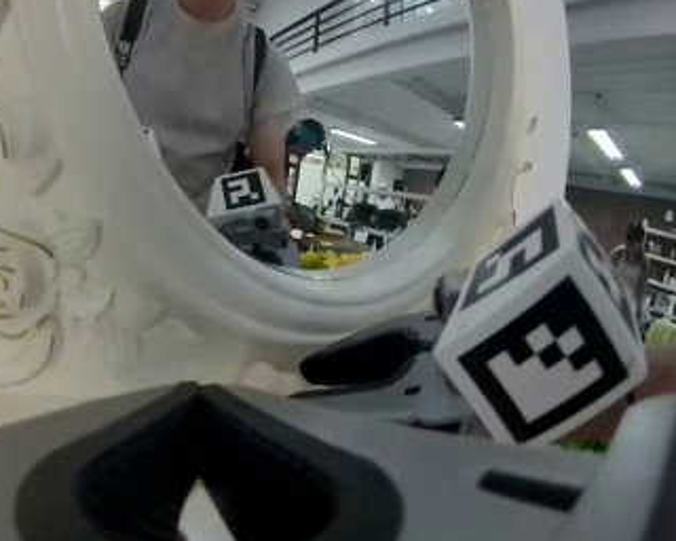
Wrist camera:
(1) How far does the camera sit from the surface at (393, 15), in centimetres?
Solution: 334.9 cm from the camera.
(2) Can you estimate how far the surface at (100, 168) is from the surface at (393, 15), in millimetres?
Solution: They're about 4449 mm apart.
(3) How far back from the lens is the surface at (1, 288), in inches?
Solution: Maybe 4.1 in.
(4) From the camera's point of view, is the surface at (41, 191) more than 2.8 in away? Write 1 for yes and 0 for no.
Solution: 1
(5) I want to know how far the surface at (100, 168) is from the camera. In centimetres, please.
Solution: The surface at (100, 168) sits about 12.7 cm away.
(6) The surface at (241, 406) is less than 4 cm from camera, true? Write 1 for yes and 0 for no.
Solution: 0
